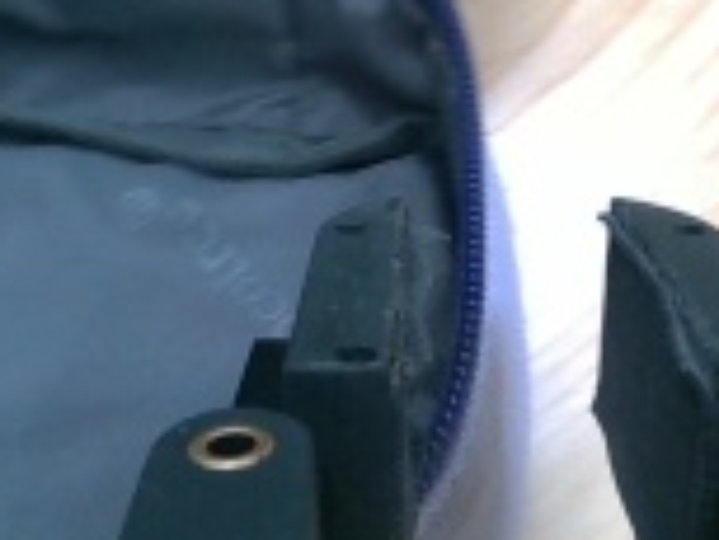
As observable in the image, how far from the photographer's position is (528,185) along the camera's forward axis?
0.586 ft

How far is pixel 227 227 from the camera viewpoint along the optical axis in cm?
18.2

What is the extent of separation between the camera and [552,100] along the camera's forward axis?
19.2cm

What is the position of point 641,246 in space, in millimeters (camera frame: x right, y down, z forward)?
(25, -2, 90)

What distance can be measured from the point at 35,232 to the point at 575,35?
110mm

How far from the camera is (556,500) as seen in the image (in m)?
0.140

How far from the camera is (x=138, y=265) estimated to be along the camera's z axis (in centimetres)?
17.7

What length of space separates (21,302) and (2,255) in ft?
0.038

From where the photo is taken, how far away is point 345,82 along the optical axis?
0.642 ft

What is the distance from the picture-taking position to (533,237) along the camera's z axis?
17.2cm

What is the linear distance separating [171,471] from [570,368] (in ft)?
0.325

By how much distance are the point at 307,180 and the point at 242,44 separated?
33 millimetres

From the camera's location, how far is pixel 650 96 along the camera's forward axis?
192mm

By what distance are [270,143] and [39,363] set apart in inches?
2.26

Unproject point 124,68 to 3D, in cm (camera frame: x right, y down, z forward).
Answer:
(-4.6, -4.0, 20.2)

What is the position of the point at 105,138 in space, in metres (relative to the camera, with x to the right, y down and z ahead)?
(-0.047, -0.025, 0.193)

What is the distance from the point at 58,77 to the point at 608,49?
0.109m

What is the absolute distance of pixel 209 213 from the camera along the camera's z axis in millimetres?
183
